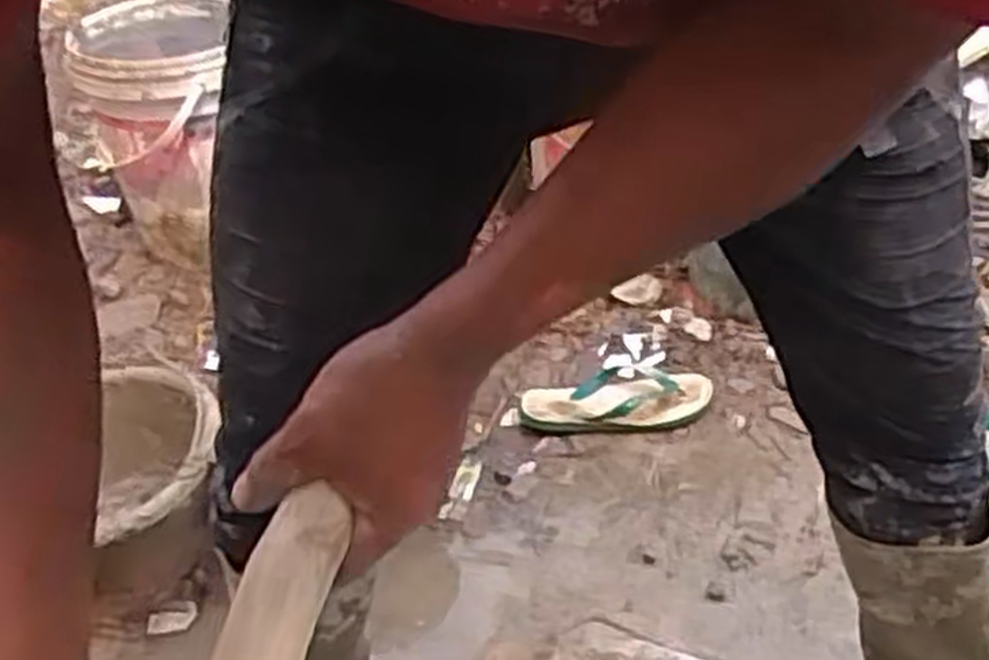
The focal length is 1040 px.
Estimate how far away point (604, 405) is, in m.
1.448
